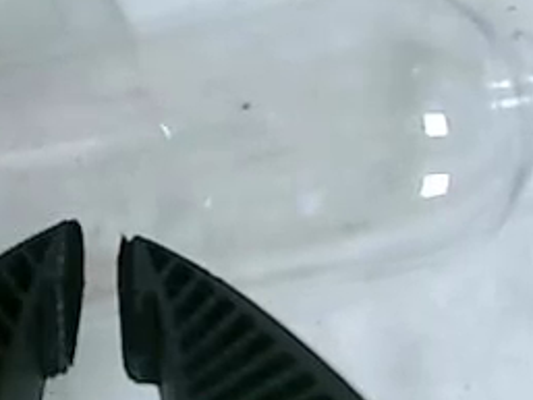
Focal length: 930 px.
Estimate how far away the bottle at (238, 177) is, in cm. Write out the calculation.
Real size: about 4.7 cm
Opposite edges: (211, 23), (256, 278)
Apparent size = sqrt((256 - 211)^2 + (278 - 23)^2) = 259 px
Depth = focal length * real size / apparent size = 930 * 4.7 / 259 = 16.9 cm
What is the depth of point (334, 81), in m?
0.152
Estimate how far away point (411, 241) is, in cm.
16.3
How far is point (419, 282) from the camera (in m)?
0.166
